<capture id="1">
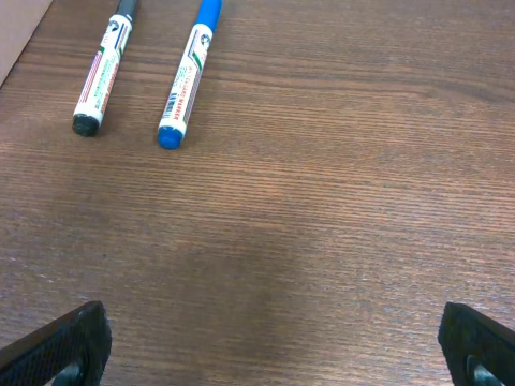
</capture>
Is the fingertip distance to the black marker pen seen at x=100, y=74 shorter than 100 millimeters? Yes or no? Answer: no
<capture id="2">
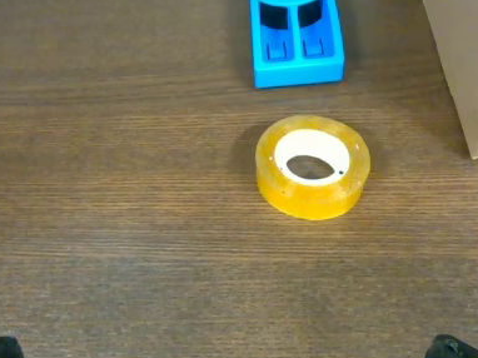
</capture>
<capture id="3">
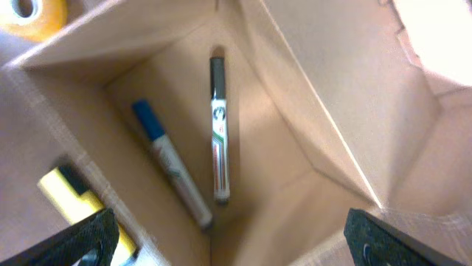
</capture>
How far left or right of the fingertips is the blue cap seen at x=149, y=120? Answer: left by 78 millimeters
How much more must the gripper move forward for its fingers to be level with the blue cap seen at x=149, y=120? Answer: 130 millimeters
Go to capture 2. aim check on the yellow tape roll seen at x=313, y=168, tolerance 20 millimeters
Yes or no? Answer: no
